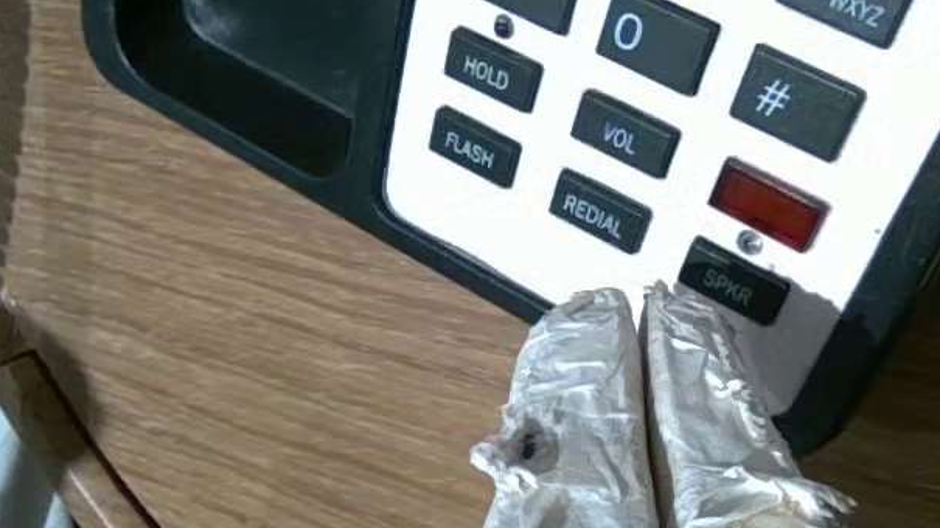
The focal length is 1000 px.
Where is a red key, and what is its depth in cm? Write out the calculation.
Position in the image: (782, 213)
Opposite edges: (718, 182), (816, 230)
Size in pixels = √((816 - 718)² + (230 - 182)²) = 109 px
Physical size ≈ 1.4 cm
Depth = focal length · physical size / size in pixels = 1000 · 1.4 / 109 = 12.8 cm
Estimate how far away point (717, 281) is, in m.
0.135
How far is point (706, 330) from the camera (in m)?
0.113
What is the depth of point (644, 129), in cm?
13.1
